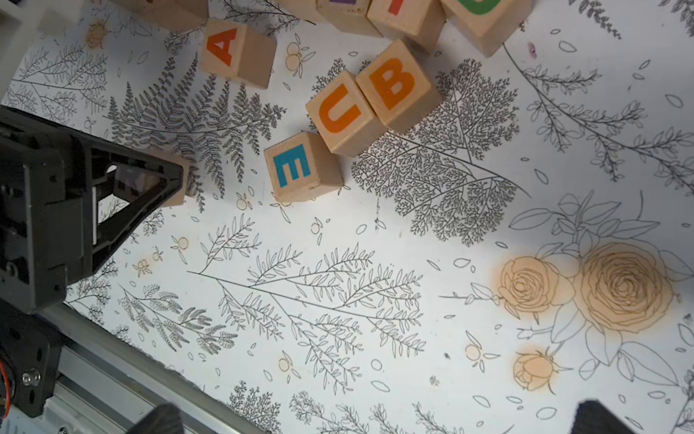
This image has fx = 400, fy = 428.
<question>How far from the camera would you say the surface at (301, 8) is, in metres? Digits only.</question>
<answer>0.22</answer>
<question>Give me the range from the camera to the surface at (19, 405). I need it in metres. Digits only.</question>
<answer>0.36</answer>
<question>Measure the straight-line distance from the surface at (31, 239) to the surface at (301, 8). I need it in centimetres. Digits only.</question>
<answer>16</answer>
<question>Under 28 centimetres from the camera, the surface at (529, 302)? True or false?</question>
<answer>True.</answer>
